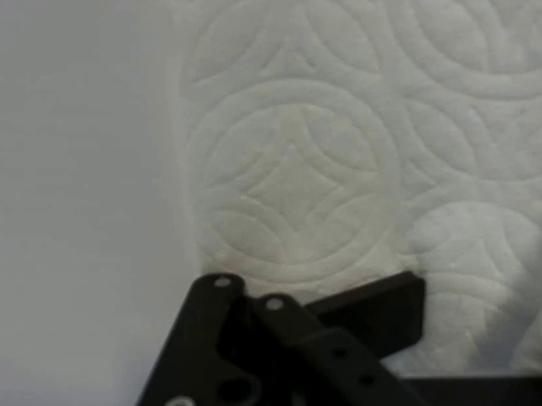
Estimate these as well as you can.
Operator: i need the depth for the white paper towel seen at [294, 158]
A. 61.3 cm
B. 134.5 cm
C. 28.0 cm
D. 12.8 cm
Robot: D
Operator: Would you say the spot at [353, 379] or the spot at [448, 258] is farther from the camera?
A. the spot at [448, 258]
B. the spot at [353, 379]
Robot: A
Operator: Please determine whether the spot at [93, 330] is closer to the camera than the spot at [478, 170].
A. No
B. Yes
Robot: A
